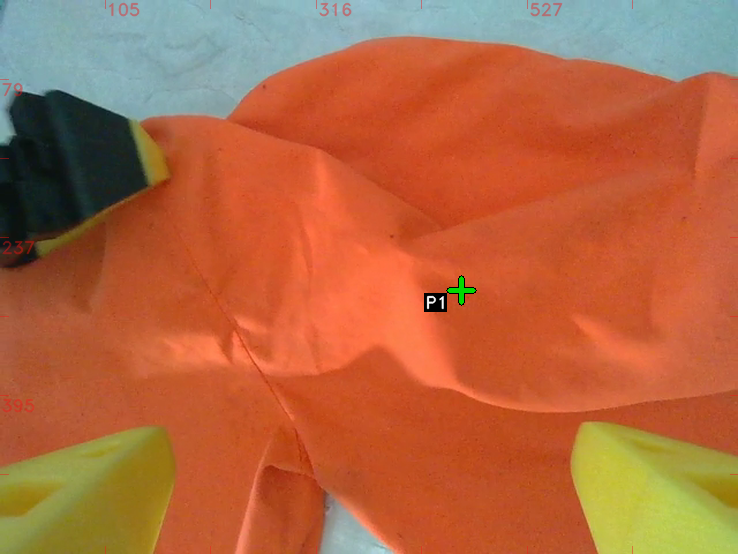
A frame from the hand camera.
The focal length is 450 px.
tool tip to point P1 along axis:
0.133m
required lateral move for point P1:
right
